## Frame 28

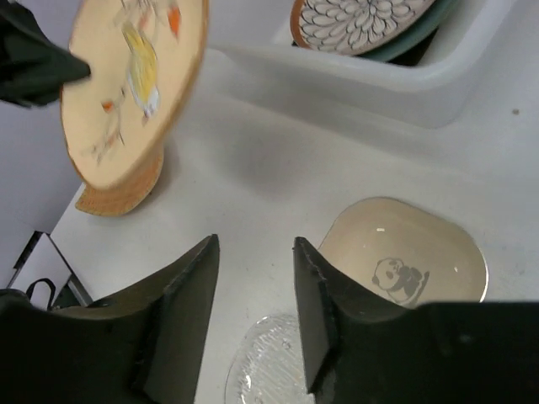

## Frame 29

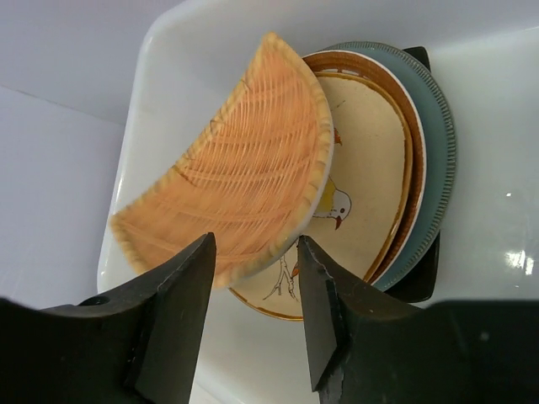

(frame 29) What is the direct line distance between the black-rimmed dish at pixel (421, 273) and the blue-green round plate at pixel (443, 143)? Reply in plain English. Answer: I'd say 8.7 cm.
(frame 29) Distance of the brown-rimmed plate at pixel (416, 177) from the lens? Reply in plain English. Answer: I'd say 19.2 cm.
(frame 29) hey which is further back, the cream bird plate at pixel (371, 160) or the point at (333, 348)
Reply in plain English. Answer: The cream bird plate at pixel (371, 160) is farther.
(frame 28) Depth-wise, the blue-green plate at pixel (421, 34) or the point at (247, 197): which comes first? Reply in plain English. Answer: The blue-green plate at pixel (421, 34) is nearer.
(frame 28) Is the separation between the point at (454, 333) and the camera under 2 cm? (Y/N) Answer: N
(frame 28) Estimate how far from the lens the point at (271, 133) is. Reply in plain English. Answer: Roughly 48.3 cm from the viewpoint.
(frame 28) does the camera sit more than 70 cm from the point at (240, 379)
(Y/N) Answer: N
